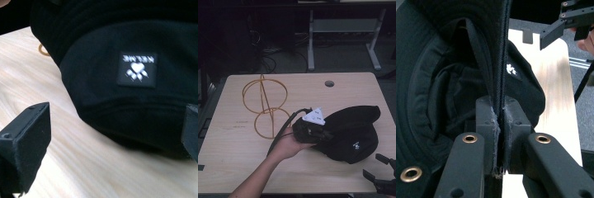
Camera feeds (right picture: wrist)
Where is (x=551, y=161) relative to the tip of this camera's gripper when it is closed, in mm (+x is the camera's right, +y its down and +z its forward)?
(19, 13, -54)

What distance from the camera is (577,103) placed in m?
1.168

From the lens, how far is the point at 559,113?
0.951 feet

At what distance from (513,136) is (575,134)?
22.4cm

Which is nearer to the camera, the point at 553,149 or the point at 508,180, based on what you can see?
the point at 553,149

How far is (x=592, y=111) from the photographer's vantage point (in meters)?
1.146

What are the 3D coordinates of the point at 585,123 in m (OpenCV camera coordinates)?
(0.527, 0.143, 1.096)

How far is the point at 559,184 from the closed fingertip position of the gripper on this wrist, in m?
0.068

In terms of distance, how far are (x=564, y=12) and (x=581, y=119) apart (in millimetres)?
982

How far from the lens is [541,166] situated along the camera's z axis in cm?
6.0

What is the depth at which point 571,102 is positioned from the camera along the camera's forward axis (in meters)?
0.305

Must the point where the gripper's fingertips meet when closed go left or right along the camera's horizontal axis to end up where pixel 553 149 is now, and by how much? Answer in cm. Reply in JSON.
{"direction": "right", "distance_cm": 2.2}

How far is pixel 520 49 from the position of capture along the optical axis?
0.366 meters

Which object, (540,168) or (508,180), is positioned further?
(508,180)

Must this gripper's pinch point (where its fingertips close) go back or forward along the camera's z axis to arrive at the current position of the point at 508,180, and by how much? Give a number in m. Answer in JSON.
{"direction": "forward", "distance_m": 0.109}

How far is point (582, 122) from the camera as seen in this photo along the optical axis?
1.096 meters

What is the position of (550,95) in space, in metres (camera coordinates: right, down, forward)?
(0.092, -0.006, 0.308)

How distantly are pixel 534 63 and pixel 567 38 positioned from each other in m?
1.375

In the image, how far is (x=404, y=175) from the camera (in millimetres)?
53

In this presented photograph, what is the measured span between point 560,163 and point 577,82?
132.8 cm

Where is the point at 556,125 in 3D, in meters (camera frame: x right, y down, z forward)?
(0.091, 0.040, 0.276)

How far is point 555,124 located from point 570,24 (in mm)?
141

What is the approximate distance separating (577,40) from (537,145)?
0.256 meters

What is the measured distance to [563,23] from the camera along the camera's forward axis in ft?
0.772
